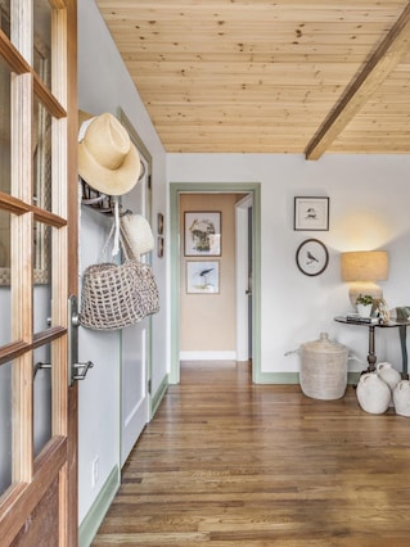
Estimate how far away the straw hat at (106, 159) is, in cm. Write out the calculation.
Opposite edges: (109, 113), (110, 196)
True size ≈ 28.8 cm
Size in pixels = √((110 − 109)² + (196 − 113)²) = 83 px
Focal length ≈ 370 px
Distance from the camera = focal length × true size ÷ size in pixels = 370 × 28.8 ÷ 83 = 128.4 cm
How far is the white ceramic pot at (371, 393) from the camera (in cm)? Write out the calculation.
Opposite edges: (373, 372), (373, 414)
True size ≈ 35.4 cm
Size in pixels = 414 − 372 = 42 px
Distance from the camera = focal length × true size ÷ size in pixels = 370 × 35.4 ÷ 42 = 311.9 cm
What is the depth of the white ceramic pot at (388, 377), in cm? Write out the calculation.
Opposite edges: (377, 363), (397, 384)
True size ≈ 24.9 cm
Size in pixels = √((397 − 377)² + (384 − 363)²) = 29 px
Distance from the camera = focal length × true size ÷ size in pixels = 370 × 24.9 ÷ 29 = 317.7 cm
